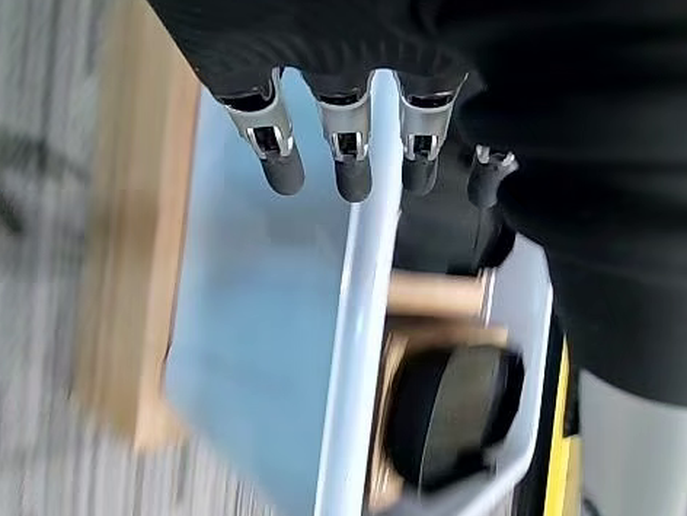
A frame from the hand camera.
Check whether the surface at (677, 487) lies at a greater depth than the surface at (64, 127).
no
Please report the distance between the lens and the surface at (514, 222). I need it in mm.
67
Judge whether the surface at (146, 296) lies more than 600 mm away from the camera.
no
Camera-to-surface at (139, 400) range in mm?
442
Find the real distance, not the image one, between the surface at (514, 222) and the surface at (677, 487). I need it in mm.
43
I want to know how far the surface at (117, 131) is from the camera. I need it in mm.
500
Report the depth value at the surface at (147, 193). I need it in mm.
449
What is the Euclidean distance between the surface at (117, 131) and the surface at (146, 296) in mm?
185
